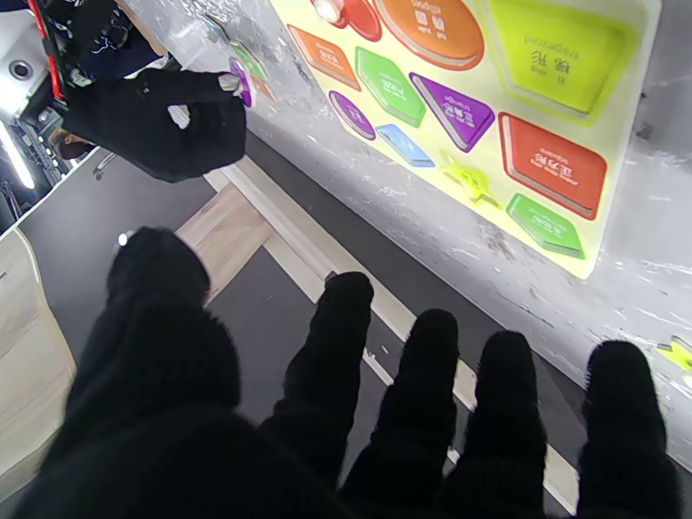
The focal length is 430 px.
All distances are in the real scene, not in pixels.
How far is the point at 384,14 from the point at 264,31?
5.71 inches

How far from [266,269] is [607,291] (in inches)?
23.49

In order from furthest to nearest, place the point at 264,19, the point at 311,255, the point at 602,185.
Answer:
the point at 311,255
the point at 264,19
the point at 602,185

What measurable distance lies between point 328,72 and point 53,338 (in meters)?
0.823

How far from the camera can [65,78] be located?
0.985ft

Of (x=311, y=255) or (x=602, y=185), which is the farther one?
(x=311, y=255)

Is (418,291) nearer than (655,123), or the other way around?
(655,123)

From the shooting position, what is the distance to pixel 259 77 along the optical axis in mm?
384

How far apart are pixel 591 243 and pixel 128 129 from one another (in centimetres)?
31.9

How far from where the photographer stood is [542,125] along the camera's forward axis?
0.165 m

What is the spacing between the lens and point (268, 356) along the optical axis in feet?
2.279

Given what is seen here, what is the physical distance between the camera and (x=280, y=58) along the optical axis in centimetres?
31.3

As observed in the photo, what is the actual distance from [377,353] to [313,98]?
40.5cm

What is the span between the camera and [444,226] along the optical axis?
0.336 m

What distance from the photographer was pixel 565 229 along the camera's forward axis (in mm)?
212

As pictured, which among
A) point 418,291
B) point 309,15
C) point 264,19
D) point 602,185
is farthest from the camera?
point 418,291

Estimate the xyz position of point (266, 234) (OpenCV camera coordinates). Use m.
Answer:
(-0.146, -0.046, 0.783)

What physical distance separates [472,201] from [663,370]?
154mm

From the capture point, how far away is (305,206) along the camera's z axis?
2.542ft

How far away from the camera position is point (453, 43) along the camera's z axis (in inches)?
6.53

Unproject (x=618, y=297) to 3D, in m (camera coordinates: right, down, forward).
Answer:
(0.145, 0.020, 0.226)

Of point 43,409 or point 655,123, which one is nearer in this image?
point 655,123

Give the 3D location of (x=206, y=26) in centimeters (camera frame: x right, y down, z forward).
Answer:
(-12.7, -21.2, 38.6)
